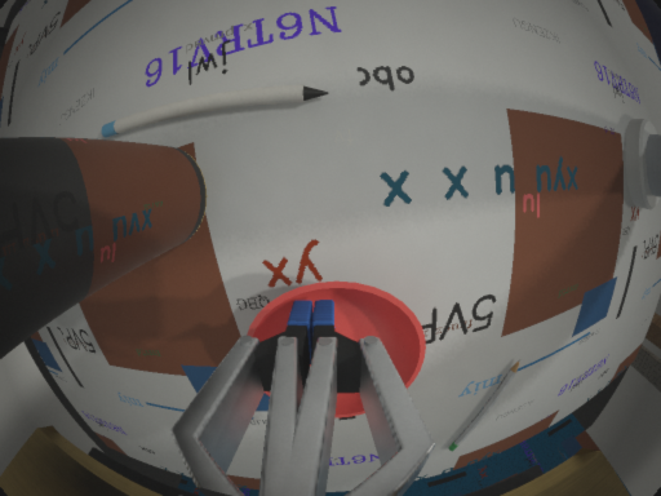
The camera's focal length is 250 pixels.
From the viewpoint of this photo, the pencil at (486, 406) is 16 cm away.
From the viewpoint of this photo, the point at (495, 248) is 12 cm away.
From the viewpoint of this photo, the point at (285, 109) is 11 cm away.
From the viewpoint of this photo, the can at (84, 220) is 4 cm away.
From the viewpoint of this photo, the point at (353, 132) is 11 cm away.
